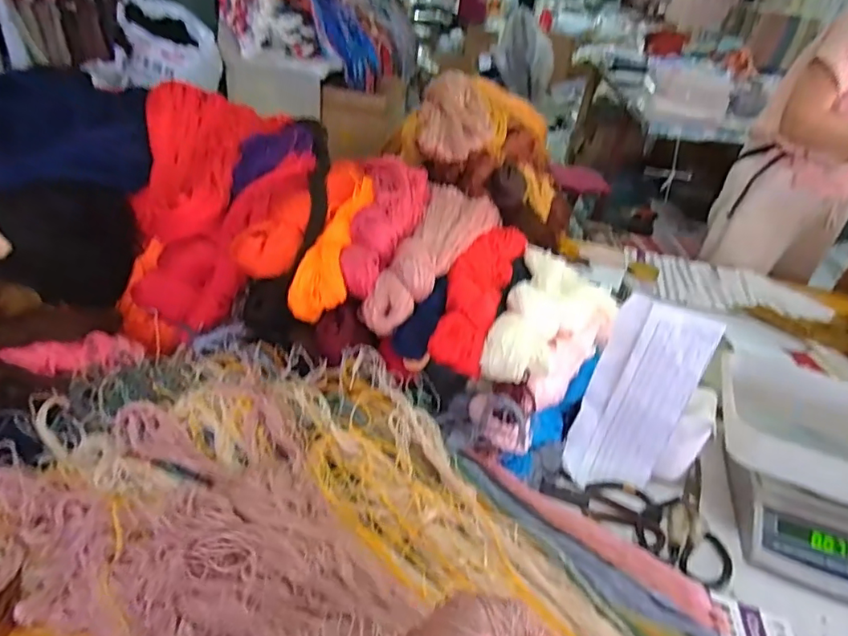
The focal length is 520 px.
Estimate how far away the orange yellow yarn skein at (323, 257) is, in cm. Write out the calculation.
Opposite edges: (357, 166), (302, 321)
True span ≈ 22.4 cm
Span in pixels = √((357 - 302)² + (321 - 166)²) = 164 px
Distance from the camera = focal length · true span / span in pixels = 520 · 22.4 / 164 = 71.0 cm
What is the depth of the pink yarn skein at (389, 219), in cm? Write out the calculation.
Opposite edges: (395, 157), (362, 300)
True span ≈ 20.4 cm
Span in pixels = √((395 - 362)² + (300 - 157)²) = 147 px
Distance from the camera = focal length · true span / span in pixels = 520 · 20.4 / 147 = 72.2 cm
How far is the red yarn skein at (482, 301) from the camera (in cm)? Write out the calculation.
Opposite edges: (505, 226), (453, 371)
True span ≈ 22.2 cm
Span in pixels = √((505 - 453)² + (371 - 226)²) = 154 px
Distance from the camera = focal length · true span / span in pixels = 520 · 22.2 / 154 = 75.0 cm
